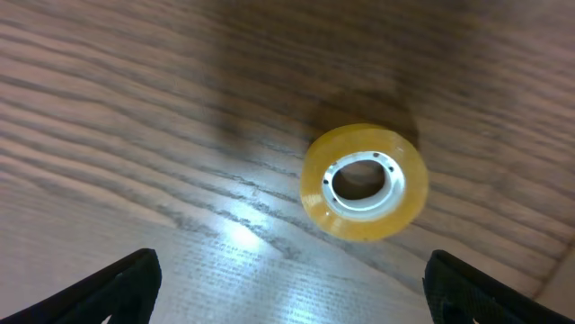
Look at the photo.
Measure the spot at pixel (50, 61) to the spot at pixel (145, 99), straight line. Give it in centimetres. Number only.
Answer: 5
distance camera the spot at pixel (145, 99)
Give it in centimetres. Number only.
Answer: 15
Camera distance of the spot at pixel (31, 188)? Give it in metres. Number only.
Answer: 0.16
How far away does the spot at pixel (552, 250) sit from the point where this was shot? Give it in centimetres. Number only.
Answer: 16
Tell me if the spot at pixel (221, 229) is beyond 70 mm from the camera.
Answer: yes
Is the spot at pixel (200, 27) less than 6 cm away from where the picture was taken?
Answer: no
